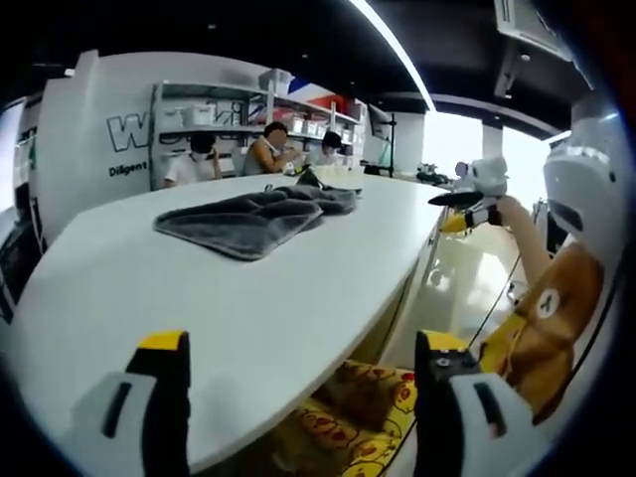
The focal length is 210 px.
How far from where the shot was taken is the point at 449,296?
157.4 centimetres

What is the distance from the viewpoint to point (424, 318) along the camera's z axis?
1345 mm

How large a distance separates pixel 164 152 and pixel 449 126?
22.062 feet

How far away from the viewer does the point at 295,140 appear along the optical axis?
143.92 inches

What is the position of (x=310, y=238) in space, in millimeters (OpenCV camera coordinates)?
(-8, 1, 418)

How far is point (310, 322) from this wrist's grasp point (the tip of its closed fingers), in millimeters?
91

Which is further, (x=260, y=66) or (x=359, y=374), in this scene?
(x=260, y=66)

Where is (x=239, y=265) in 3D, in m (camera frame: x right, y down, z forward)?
(-0.114, 0.042, 0.304)

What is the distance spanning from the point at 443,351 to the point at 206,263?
0.326 meters

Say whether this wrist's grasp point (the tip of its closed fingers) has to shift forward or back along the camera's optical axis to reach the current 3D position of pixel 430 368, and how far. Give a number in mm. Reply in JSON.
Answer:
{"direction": "back", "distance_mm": 59}

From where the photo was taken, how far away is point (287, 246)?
377 mm

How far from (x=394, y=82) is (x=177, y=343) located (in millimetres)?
6406

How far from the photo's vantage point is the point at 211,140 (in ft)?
5.544

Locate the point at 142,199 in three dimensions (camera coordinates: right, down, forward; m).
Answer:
(-0.903, -0.205, 0.809)

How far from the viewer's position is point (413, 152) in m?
5.328

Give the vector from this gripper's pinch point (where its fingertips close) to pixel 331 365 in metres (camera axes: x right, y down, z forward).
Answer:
(0.017, 0.061, 0.035)

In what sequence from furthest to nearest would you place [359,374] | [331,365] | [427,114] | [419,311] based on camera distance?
1. [427,114]
2. [419,311]
3. [359,374]
4. [331,365]

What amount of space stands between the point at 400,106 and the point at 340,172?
17.900 ft

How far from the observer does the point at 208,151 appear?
1687 millimetres

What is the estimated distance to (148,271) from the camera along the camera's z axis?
0.256 metres

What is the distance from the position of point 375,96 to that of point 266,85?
13.757 feet

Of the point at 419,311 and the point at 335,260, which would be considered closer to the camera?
the point at 335,260

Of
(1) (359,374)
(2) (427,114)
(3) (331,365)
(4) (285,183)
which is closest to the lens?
(3) (331,365)

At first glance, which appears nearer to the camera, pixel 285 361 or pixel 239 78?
pixel 285 361

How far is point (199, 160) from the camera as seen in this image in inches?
65.87

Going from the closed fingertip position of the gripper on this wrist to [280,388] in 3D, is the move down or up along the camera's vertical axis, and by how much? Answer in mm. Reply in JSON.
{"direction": "down", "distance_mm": 68}

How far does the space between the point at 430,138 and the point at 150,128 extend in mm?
6527
